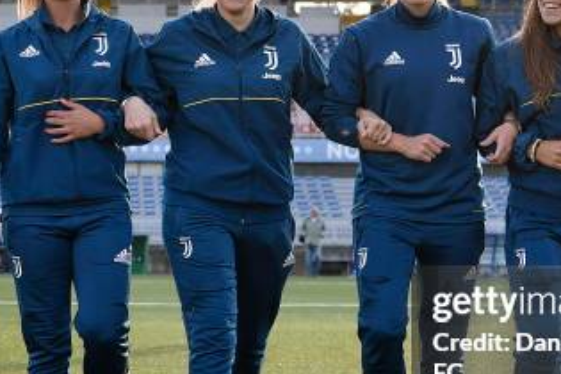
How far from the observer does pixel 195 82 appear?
5126 mm

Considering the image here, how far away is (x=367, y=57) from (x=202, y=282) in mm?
918

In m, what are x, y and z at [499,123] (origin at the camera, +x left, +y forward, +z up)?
(-0.72, 5.12, 0.21)

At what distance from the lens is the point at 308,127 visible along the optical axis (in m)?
41.0

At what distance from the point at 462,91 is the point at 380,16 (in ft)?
1.24

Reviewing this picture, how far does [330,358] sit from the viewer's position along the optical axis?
11047mm

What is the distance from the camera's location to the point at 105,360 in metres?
5.24

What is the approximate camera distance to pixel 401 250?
5025 millimetres

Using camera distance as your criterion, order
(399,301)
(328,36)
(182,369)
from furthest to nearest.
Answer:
(328,36) > (182,369) > (399,301)

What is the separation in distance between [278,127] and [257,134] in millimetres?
88

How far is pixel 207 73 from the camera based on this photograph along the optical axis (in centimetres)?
512

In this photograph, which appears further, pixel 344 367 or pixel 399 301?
pixel 344 367

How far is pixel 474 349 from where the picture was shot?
5544 mm

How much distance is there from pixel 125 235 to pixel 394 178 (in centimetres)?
92

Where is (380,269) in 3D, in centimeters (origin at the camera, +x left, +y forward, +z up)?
(-32, 500, -27)

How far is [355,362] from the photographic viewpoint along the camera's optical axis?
10.8m

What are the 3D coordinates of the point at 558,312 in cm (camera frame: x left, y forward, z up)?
(-89, 494, -40)

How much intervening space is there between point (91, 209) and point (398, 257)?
102 centimetres

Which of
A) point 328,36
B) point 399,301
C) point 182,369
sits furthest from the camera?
point 328,36

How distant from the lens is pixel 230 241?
201 inches

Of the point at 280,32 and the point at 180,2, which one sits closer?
the point at 280,32

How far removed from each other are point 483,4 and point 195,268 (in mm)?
40935
